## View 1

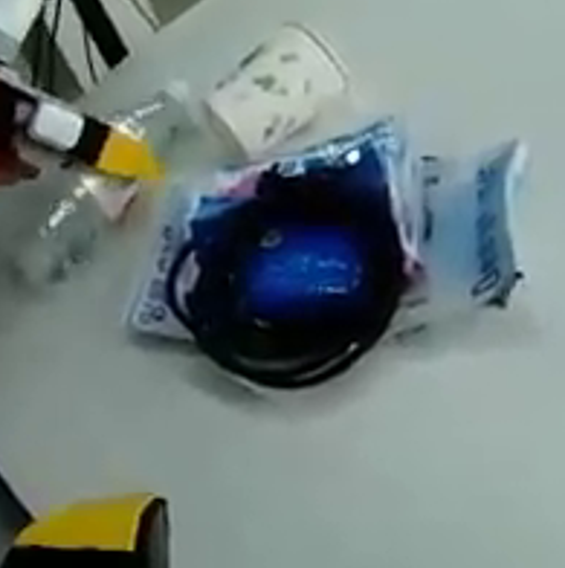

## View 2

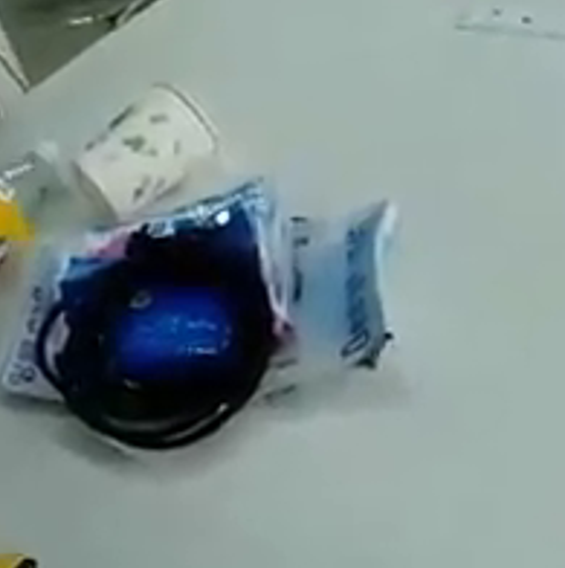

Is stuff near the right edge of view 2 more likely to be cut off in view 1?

yes

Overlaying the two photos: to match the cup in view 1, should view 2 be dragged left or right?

right

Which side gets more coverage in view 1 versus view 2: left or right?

left

